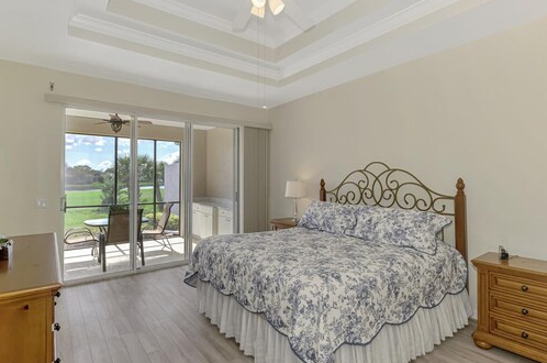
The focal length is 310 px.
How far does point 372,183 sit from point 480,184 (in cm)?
122

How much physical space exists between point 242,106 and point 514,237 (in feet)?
13.9

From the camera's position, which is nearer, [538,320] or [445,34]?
[538,320]

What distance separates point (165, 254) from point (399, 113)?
12.7ft

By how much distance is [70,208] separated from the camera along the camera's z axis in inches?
159

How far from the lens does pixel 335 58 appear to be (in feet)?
11.7

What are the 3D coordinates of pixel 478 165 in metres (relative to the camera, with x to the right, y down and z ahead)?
(1.94, -0.15, 2.85)

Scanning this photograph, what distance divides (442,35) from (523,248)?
2018 mm

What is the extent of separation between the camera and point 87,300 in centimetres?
343

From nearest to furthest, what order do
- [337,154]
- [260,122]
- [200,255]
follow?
[200,255] < [337,154] < [260,122]

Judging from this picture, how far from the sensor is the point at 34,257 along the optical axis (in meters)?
1.86

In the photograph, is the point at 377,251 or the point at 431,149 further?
the point at 431,149

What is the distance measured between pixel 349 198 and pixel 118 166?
3.20 m

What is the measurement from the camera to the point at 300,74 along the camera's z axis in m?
4.09

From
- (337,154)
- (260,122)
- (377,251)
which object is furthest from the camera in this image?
(260,122)

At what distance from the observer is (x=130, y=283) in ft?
13.1

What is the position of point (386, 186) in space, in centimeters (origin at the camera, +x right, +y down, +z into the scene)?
(137, 6, 367)

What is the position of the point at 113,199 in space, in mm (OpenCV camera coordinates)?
(-2175, 249, 4297)

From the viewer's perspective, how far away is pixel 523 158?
8.40 feet

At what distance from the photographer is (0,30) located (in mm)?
2921

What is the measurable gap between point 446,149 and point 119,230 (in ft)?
13.8

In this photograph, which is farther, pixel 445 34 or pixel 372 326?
pixel 445 34

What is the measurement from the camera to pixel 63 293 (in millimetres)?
3644
